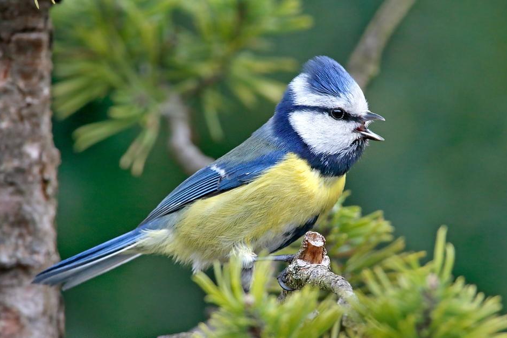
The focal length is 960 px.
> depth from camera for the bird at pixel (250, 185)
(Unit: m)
The z-distance from the camera to the bird at pixel (250, 185) is 0.280 metres.
